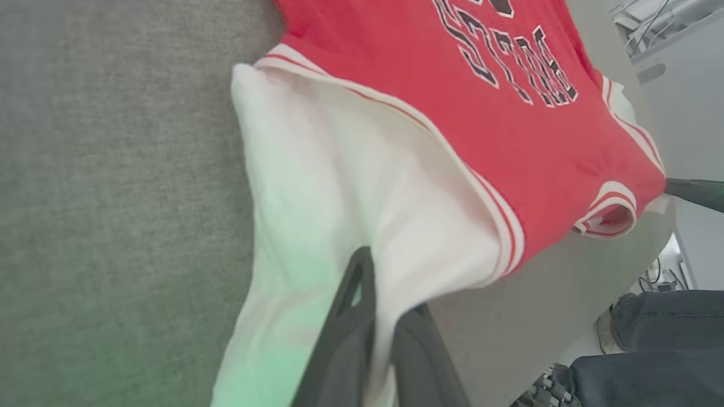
What's the distance from my viewpoint to the spot at column 159, row 370? Tell me briefly.

11.4 centimetres, roughly.

Estimate the true distance between the spot at column 159, row 370 and the spot at column 213, row 238. Tell me briefly.

~4.2 centimetres

Give the 3D distance separating the spot at column 685, row 385 and the spot at column 178, row 20. Tell me briefly.

Approximately 72.2 centimetres.

